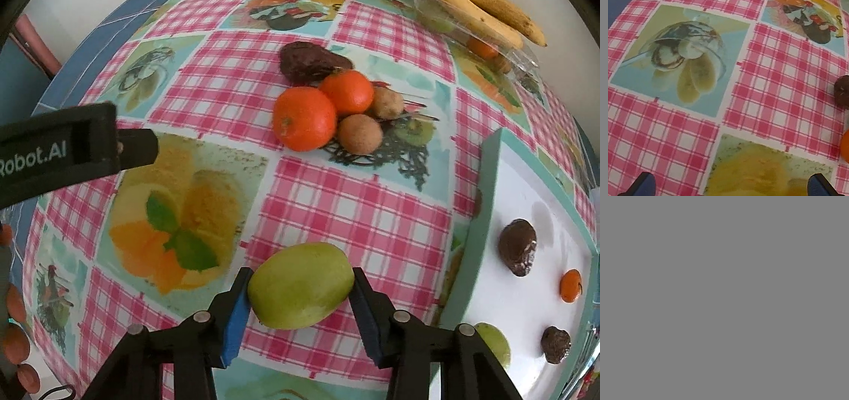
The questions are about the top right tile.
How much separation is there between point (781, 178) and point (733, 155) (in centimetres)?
4.7

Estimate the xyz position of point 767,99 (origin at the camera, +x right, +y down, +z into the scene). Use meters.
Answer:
(0.037, 0.001, 0.168)

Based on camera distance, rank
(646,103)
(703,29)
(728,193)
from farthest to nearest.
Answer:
(703,29) > (646,103) > (728,193)

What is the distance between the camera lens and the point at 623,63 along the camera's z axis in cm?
16.8

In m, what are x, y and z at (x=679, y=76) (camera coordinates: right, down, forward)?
(-0.046, -0.021, 0.167)

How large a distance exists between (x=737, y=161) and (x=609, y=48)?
18.4 cm

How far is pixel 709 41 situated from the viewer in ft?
0.604

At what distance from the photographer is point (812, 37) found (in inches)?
7.85

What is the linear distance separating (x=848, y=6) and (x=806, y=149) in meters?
0.283

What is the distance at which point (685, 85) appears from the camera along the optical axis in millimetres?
164

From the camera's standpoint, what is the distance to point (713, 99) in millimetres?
162

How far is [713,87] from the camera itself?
0.166m

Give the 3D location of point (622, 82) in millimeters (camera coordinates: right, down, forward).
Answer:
(-105, -18, 160)

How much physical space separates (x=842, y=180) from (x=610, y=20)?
1.088ft

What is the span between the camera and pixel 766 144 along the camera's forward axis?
0.498 feet

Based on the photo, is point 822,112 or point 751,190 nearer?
point 751,190

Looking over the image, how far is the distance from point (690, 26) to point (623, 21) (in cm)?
9.0

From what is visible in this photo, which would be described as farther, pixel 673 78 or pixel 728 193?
pixel 673 78

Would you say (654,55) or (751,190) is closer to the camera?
(751,190)

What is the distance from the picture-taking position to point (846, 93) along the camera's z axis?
0.152 metres

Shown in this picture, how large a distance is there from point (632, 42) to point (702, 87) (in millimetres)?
100

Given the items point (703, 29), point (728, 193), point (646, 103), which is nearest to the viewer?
point (728, 193)

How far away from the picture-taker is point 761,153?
0.149 metres
